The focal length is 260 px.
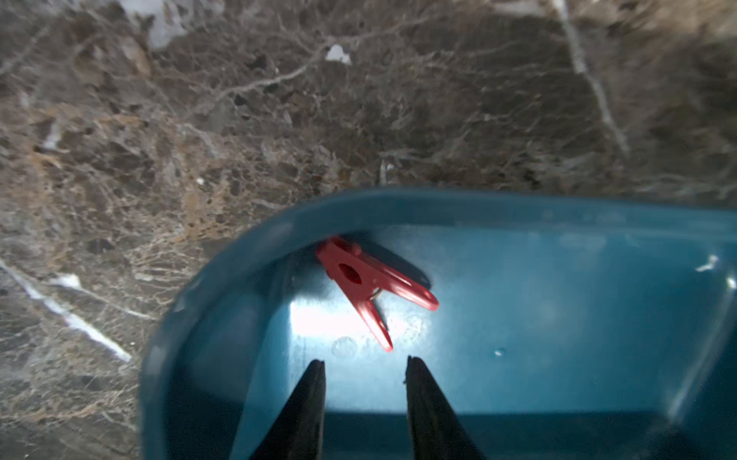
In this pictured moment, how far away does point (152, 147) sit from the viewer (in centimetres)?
9.9

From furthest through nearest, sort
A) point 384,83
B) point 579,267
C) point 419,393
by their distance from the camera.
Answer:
1. point 579,267
2. point 384,83
3. point 419,393

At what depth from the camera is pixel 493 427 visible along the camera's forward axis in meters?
0.142

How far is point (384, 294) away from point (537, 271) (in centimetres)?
7.2

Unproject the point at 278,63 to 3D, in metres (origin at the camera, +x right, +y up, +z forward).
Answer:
(-0.031, 0.055, 0.095)

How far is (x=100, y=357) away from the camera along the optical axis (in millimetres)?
120

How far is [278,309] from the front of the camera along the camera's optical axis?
113 millimetres

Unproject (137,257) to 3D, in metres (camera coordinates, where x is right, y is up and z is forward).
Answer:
(-0.095, -0.014, 0.109)

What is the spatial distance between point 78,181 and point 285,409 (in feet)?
0.372

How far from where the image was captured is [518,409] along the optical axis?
0.140m

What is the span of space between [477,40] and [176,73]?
111 millimetres

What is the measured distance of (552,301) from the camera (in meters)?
0.124

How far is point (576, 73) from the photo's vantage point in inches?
4.03

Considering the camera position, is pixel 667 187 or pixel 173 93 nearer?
pixel 173 93

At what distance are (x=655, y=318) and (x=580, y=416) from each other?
0.209 feet

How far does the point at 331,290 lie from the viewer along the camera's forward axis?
0.115 m

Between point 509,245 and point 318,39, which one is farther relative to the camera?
point 509,245

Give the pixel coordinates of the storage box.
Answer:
[558,206]
